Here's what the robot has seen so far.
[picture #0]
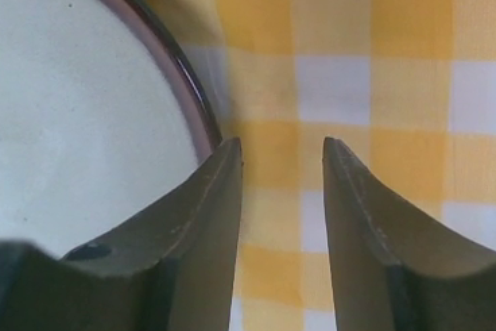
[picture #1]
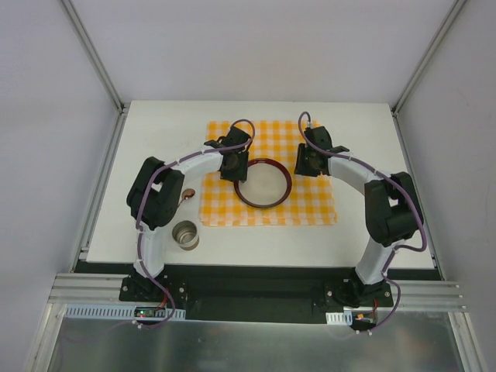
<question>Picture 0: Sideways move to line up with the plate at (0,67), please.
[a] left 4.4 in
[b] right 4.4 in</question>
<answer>a</answer>
